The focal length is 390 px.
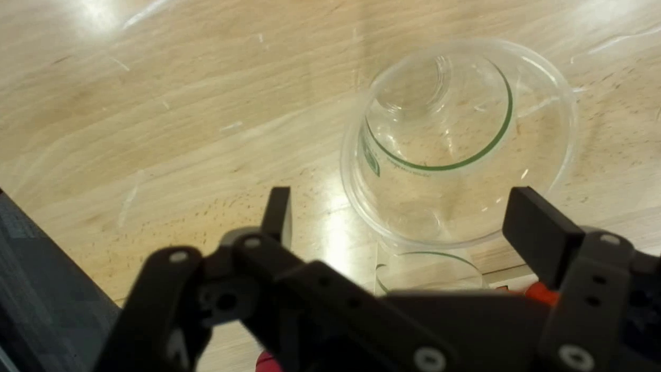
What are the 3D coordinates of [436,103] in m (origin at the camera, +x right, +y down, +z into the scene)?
(0.069, -0.054, 0.254)

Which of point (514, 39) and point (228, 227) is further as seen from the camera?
point (228, 227)

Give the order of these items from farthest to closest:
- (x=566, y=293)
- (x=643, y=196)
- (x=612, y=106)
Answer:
(x=643, y=196) > (x=612, y=106) > (x=566, y=293)

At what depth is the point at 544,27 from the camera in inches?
8.99

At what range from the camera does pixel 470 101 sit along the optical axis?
253mm

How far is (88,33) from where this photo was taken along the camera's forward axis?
23.6cm

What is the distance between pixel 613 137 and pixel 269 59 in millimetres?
237

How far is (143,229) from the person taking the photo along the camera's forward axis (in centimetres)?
31.4

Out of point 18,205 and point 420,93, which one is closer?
point 420,93

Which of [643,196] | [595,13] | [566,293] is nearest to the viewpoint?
[566,293]

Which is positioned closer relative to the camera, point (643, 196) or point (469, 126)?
point (469, 126)

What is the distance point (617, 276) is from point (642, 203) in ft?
0.864

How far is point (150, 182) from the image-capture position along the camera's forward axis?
29.0cm

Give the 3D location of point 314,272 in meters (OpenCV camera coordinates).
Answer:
(-0.004, 0.021, 0.092)

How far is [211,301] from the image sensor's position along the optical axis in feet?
0.365

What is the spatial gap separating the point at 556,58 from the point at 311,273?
227 mm

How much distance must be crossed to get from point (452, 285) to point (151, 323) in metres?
0.302

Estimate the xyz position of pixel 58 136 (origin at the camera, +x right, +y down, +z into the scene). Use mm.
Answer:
(-190, -35, 272)

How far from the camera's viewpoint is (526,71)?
24.2 centimetres

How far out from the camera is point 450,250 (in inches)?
12.63

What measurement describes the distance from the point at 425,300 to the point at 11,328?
7.858 feet

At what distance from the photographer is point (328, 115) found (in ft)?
0.850

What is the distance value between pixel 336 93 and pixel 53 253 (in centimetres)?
174.4
